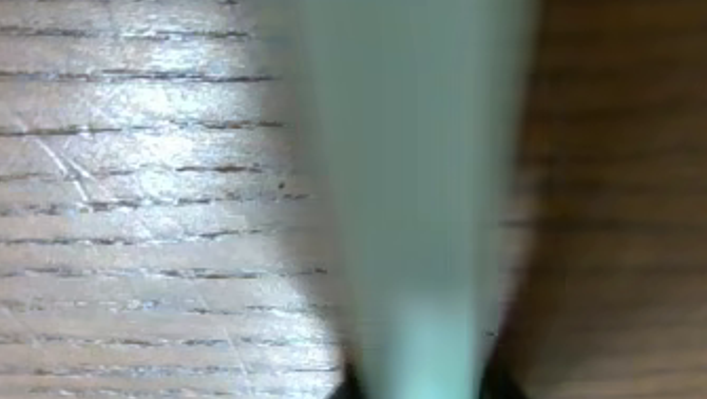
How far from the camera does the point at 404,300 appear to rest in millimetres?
85

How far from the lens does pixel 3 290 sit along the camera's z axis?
92mm

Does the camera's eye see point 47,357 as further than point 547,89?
Yes

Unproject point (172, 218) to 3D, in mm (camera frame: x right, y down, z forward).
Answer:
(-21, 2, 83)

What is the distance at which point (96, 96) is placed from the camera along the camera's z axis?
0.075 m

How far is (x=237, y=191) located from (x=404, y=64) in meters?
0.025

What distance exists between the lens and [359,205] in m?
0.078

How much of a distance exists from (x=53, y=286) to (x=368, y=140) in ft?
0.153

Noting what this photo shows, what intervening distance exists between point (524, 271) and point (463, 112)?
23 millimetres

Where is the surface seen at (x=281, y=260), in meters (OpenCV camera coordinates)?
(-0.008, 0.007, 0.085)

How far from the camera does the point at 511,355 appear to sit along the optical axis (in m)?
0.089

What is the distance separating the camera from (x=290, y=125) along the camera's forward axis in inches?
2.91

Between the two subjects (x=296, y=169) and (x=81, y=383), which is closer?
(x=296, y=169)

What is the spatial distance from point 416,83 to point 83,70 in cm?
3.5

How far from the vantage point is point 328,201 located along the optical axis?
7.8cm

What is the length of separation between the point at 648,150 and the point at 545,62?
0.052 feet

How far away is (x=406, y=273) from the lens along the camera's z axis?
8.2 cm

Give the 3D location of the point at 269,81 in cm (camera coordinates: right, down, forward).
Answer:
(-0.8, -1.2, 7.1)

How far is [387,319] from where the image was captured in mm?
87

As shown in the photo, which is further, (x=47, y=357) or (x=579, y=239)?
(x=47, y=357)
